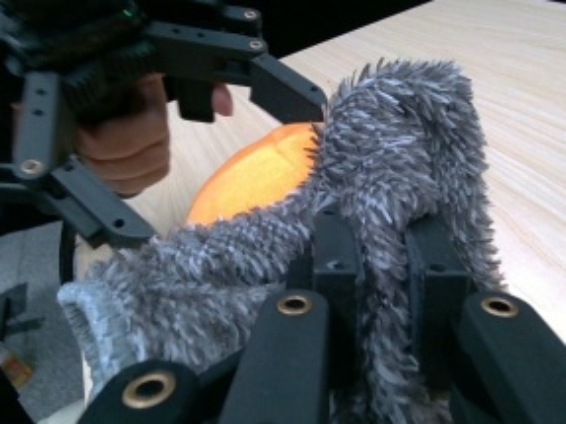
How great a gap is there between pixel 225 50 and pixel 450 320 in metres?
0.153

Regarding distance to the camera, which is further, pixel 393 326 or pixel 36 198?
pixel 36 198

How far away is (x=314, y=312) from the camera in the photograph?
6.6 cm

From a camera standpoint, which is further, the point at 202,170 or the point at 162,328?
the point at 202,170

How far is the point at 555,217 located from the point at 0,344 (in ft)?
4.089

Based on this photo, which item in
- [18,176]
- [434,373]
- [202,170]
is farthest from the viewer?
[202,170]

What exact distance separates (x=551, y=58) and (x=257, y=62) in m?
0.364

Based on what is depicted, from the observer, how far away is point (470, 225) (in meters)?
0.088

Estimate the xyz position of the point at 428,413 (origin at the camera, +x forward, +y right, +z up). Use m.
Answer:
(0.074, 0.026, -0.036)

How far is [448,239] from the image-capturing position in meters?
0.078

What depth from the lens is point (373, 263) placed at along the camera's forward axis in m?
0.081

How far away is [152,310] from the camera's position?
84 mm

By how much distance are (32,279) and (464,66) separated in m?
1.509

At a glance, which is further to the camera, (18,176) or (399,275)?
(18,176)

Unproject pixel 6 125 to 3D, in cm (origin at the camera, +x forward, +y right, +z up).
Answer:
(16.1, -9.7, 3.1)

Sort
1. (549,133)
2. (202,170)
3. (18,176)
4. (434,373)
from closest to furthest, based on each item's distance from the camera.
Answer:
1. (434,373)
2. (18,176)
3. (549,133)
4. (202,170)

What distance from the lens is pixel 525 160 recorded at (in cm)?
29.6

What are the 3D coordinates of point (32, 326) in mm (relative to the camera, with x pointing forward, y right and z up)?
(1305, -708, -326)

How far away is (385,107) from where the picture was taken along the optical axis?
9.3cm

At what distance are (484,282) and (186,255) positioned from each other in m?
0.063

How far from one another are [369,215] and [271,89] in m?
0.116

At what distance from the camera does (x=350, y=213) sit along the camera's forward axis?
0.088 meters

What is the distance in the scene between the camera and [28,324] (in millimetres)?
1310
